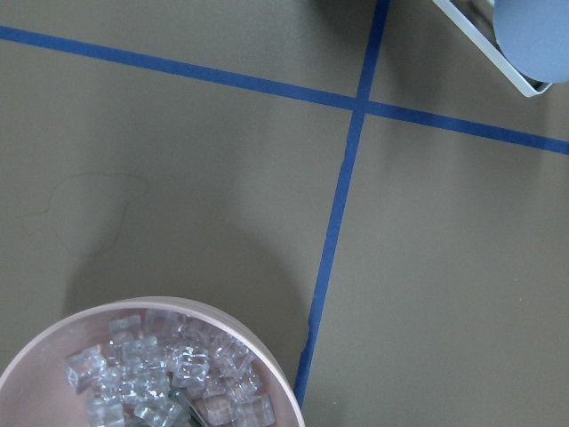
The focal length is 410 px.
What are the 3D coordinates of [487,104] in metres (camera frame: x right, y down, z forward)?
(0.160, -0.085, 0.325)

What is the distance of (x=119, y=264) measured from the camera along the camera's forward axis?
1.100 feet

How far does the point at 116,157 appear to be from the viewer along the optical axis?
12.88 inches

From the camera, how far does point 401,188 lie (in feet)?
1.086

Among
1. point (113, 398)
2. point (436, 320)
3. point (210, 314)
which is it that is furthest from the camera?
point (436, 320)

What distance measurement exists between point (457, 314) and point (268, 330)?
0.517ft

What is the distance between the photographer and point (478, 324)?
342mm

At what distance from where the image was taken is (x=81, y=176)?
1.077 ft

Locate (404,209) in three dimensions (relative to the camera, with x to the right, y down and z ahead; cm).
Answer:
(9.6, -0.2, 33.3)

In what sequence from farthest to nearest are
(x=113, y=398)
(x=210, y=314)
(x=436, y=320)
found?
(x=436, y=320) > (x=113, y=398) > (x=210, y=314)

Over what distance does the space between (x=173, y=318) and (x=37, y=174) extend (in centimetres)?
16.1

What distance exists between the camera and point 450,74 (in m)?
0.322

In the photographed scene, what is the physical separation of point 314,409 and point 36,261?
10.25 inches

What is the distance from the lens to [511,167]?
0.330 metres

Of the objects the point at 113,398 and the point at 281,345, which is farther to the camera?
the point at 281,345

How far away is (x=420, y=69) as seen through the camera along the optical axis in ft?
1.056

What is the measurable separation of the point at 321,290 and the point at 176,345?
0.395 ft

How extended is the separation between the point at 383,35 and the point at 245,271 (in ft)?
0.710

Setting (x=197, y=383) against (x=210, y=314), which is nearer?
(x=210, y=314)

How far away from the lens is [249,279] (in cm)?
33.7

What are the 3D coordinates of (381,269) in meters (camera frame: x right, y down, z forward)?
(0.079, 0.047, 0.337)

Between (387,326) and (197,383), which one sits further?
(387,326)

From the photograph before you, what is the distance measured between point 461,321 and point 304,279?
13.6cm
